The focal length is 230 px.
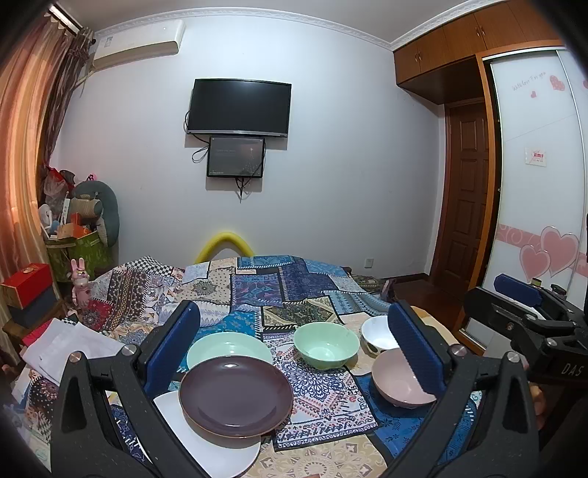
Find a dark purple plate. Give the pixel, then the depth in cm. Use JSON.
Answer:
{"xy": [235, 399], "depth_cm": 30.5}

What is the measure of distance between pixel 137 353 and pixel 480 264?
156.4cm

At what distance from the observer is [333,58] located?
1479mm

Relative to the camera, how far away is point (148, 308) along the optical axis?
0.763 metres

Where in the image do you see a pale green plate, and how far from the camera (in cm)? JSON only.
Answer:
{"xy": [228, 348], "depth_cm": 46.3}

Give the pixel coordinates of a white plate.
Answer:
[217,449]

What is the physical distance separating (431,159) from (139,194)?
2738 mm

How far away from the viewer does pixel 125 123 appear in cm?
120.5

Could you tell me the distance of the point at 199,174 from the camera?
58.29 inches

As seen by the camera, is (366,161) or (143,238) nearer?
(143,238)

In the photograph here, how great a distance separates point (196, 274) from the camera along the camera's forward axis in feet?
2.971

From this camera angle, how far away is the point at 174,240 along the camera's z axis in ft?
5.044

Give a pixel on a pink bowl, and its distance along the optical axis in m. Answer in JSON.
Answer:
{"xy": [399, 379], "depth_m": 0.353}

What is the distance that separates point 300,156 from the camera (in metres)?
1.640

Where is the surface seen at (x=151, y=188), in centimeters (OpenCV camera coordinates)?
(-105.8, -36.1, 140.0)

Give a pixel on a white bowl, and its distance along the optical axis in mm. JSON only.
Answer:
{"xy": [379, 335], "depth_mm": 519}

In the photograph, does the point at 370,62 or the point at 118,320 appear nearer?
the point at 118,320

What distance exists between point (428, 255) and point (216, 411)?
2573 millimetres

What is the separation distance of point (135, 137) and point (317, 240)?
1.690 m

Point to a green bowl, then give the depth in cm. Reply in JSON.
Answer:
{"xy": [326, 345], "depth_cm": 48.8}

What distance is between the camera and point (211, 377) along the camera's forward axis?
340 mm

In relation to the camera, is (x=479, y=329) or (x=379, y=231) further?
(x=379, y=231)

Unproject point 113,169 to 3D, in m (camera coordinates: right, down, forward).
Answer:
(-1.398, -0.524, 1.263)
